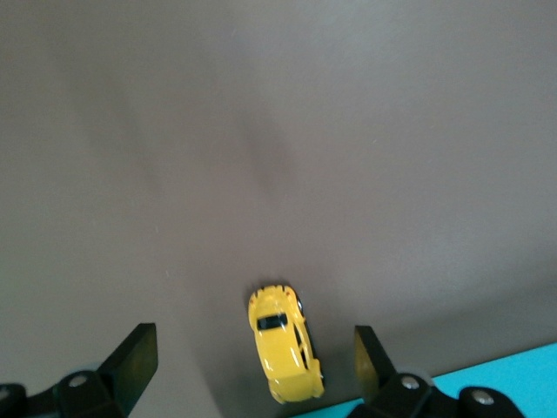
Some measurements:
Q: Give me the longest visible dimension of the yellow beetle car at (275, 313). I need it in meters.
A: approx. 0.104 m
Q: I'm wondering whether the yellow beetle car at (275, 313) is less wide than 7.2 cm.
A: yes
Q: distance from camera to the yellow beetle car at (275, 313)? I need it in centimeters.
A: approx. 28.0 cm
